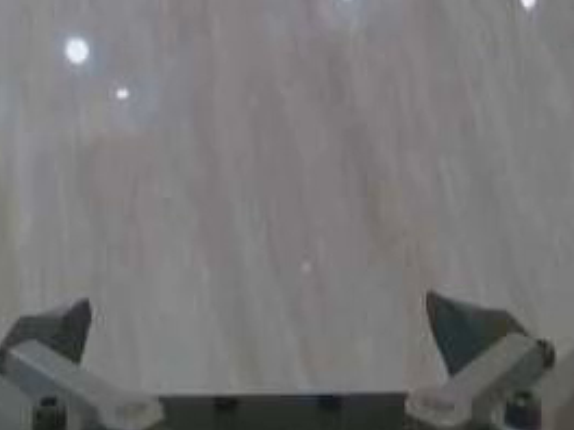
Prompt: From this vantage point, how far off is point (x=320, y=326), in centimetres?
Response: ~64.4 cm

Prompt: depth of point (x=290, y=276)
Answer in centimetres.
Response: ~66.3 cm

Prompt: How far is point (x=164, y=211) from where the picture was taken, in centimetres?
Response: ~71.9 cm

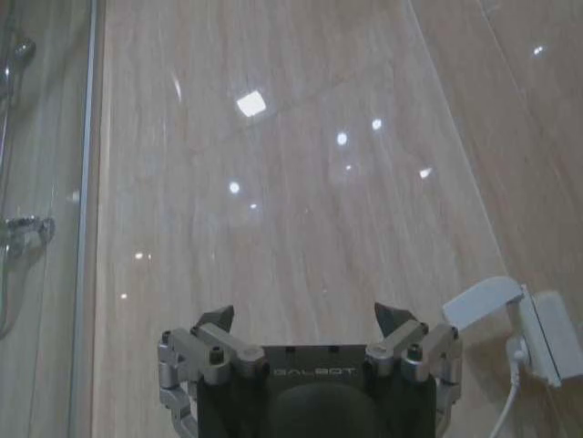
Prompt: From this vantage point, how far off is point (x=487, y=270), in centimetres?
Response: ~53.0 cm

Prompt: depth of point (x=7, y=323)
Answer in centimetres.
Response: ~94.0 cm

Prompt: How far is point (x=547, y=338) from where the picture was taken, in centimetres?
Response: ~42.2 cm

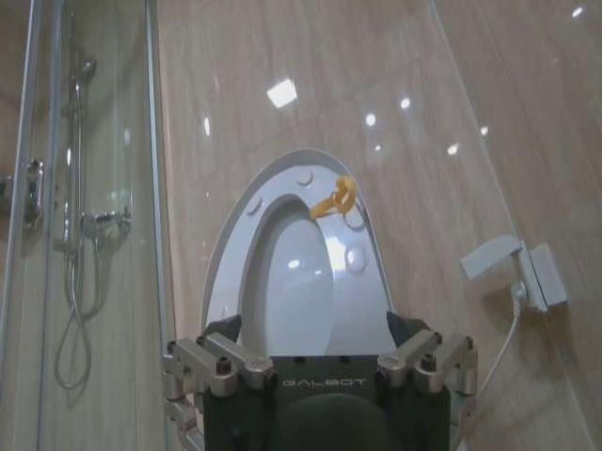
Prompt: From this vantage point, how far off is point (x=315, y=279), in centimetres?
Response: ~61.0 cm

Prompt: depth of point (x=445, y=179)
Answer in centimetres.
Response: ~77.7 cm

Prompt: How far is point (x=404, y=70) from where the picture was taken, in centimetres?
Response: ~90.5 cm

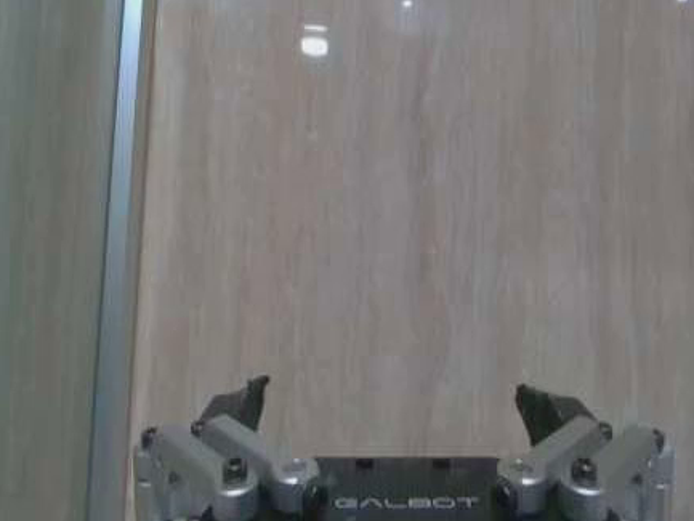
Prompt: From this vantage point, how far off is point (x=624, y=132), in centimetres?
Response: ~68.9 cm

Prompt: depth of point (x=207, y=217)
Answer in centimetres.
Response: ~62.7 cm

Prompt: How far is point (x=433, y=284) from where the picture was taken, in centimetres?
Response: ~63.9 cm

